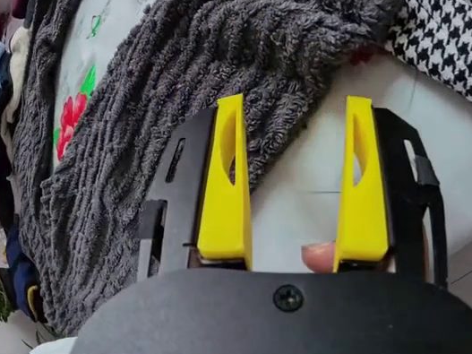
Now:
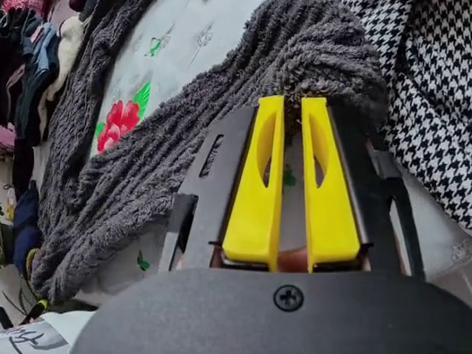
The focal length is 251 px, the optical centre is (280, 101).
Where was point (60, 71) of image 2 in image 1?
[14, 87]
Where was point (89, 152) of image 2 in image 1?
[51, 166]
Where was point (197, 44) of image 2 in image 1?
[137, 4]
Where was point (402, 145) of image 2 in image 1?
[423, 43]
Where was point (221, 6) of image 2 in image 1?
out of view
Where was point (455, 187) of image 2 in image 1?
out of view
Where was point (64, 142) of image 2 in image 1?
[28, 162]
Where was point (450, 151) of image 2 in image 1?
out of view
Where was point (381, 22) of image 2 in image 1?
out of view
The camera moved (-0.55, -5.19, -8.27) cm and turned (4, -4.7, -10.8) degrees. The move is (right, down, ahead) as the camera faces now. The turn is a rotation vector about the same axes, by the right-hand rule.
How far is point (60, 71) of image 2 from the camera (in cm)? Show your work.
In image 1: (14, 87)
Lens distortion: too large to triangulate
Estimated depth ≈ 67.7 cm
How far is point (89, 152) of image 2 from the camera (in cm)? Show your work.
In image 1: (51, 166)
Lens distortion: too large to triangulate
Estimated depth ≈ 52.0 cm
